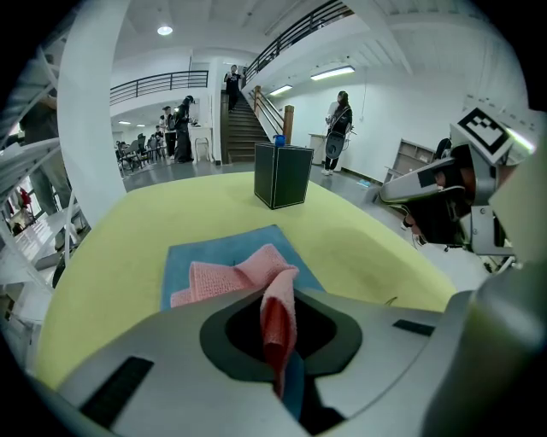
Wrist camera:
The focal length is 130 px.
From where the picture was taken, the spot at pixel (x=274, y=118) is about 2.77 m away.
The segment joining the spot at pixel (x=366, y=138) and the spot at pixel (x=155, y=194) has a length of 3.35 m.
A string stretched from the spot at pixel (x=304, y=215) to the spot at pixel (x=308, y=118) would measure 4.24 m.
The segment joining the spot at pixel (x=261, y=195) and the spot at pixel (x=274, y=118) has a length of 3.55 m.
